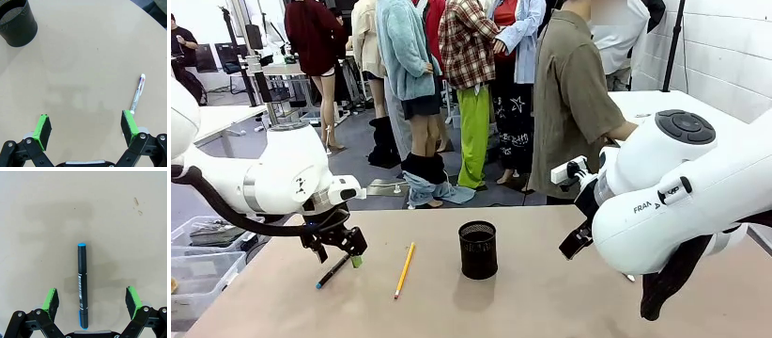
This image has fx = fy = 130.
[request] Depth to the spot at pixel (80, 325), please.
[reply] 182 millimeters.
[request] Depth to the spot at pixel (82, 313), please.
[reply] 164 millimeters.
[request] Depth to the spot at pixel (61, 198), please.
[reply] 133 millimeters.
[request] Depth to the spot at pixel (77, 296), please.
[reply] 167 millimeters.
[request] Depth to the spot at pixel (63, 327), please.
[reply] 185 millimeters.
[request] Depth to the spot at pixel (142, 321), please.
[reply] 77 millimeters.
[request] Now find how far the spot at pixel (63, 327) is from the spot at pixel (61, 198).
[reply] 194 millimeters.
[request] depth of the spot at pixel (37, 318)
[reply] 86 millimeters.
